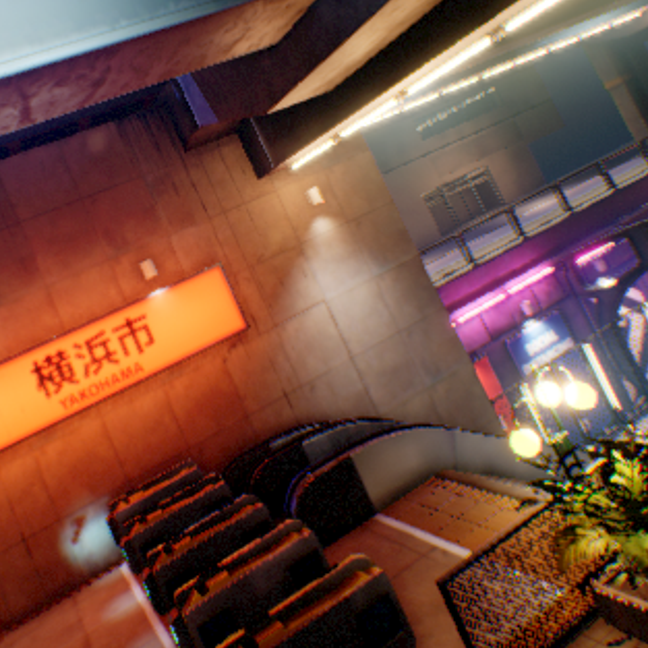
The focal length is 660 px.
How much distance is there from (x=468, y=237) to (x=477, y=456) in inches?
1280

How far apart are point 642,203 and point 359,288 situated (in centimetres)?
1594

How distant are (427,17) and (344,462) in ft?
23.4

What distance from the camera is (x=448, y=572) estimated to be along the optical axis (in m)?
7.15

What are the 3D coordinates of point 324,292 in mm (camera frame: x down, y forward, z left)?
(-862, 16715, 55)

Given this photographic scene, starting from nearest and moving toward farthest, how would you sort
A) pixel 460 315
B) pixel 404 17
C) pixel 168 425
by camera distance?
pixel 404 17 → pixel 168 425 → pixel 460 315

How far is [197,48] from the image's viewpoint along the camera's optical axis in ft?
28.4

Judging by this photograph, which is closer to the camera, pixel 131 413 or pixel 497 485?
pixel 497 485

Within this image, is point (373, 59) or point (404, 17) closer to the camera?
point (404, 17)

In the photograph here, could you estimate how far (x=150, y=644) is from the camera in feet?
35.1

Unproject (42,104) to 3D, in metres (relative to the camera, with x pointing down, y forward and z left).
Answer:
(-2.87, 7.91, 3.68)

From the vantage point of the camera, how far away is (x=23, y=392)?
1331 centimetres

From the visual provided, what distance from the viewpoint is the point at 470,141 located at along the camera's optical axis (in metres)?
51.1

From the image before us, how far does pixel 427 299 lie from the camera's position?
18.0 metres

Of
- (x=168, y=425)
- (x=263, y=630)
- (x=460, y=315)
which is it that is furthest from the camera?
(x=460, y=315)

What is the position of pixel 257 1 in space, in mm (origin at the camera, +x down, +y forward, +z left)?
(-4162, 7950, 805)

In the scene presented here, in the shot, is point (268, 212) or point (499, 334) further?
point (499, 334)

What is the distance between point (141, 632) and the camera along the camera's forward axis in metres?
11.1

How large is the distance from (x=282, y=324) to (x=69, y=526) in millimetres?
6363

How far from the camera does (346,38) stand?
8648 millimetres

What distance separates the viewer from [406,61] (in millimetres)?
10081

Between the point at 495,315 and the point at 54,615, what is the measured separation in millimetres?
16688

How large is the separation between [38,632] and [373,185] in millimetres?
12329
